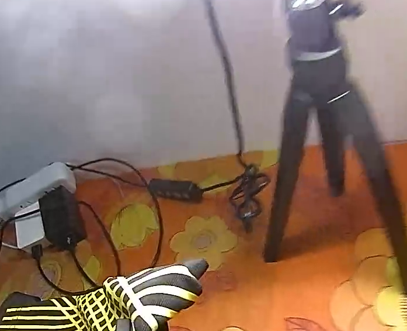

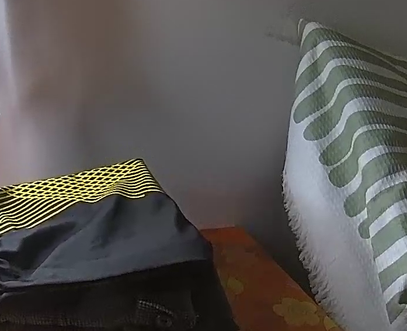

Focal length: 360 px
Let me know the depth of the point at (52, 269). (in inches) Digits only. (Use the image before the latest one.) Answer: 15.1
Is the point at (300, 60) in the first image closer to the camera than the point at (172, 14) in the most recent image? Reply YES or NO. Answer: YES
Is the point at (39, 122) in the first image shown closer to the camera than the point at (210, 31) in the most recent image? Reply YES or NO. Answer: YES
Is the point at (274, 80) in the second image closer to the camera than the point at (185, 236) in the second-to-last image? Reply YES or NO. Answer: NO
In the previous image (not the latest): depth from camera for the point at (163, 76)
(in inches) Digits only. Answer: 14.1
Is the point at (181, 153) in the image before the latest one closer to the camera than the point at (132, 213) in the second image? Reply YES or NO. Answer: NO
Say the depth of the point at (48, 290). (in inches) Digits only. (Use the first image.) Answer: 14.2
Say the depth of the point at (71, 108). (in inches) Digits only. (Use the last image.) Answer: 21.5
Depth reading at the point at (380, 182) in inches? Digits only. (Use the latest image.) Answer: 18.5
